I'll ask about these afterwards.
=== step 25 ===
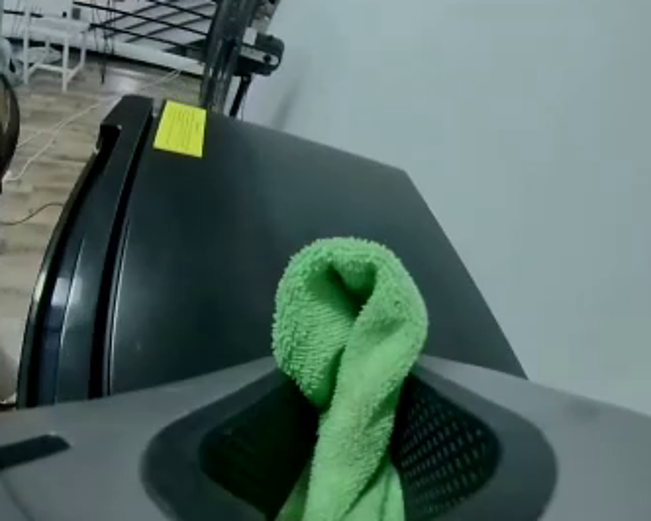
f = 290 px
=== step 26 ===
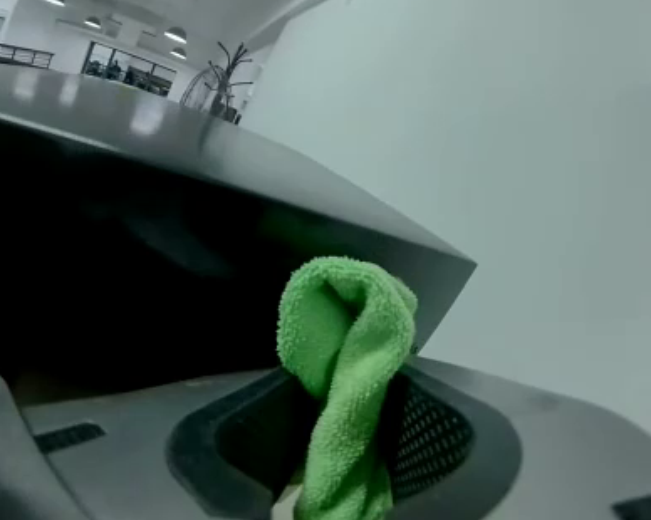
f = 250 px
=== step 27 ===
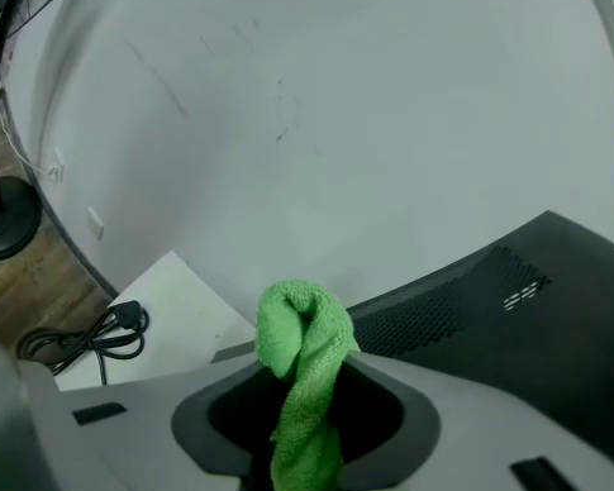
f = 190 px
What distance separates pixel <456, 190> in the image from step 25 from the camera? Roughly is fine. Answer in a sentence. That's 25 inches.
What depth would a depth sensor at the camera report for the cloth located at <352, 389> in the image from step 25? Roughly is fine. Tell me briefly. Looks like 3 inches.
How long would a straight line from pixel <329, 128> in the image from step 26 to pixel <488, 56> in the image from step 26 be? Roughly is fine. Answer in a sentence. It comes to 22 inches.
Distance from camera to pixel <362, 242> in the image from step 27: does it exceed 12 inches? yes
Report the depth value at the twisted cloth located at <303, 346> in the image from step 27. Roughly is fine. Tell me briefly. Roughly 3 inches from the viewpoint.
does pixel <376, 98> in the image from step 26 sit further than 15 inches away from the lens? yes
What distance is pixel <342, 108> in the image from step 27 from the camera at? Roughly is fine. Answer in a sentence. Pixel <342, 108> in the image from step 27 sits about 11 inches away.
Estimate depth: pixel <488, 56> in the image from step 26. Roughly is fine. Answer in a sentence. It's about 15 inches away.
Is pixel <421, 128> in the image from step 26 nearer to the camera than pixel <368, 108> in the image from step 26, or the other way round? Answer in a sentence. I'd say pixel <421, 128> in the image from step 26.
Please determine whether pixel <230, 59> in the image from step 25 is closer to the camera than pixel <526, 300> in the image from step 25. no
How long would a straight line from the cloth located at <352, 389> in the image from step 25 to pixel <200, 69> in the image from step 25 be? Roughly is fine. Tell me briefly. Around 138 inches, point to point.
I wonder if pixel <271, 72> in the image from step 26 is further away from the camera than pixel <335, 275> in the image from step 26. yes
